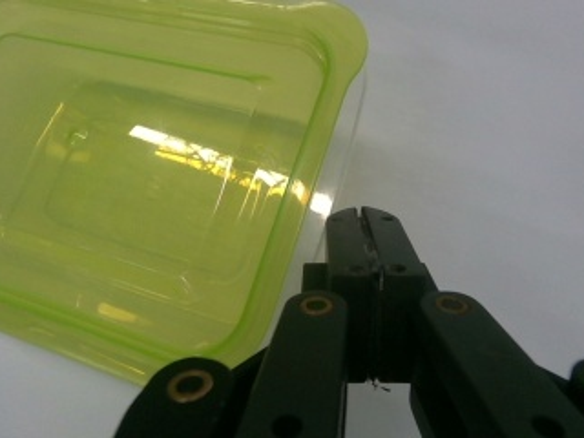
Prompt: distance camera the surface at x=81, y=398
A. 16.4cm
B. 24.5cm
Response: A

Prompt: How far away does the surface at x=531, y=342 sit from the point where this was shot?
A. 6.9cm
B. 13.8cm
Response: B

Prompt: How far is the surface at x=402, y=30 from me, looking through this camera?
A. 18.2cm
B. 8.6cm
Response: A

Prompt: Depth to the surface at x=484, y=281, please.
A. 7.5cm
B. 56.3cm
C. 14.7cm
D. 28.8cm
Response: C

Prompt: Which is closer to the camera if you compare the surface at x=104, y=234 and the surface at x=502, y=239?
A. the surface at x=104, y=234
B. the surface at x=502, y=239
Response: B

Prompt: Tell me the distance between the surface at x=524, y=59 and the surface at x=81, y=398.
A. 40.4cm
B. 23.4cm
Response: B

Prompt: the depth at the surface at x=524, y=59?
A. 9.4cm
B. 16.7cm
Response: B

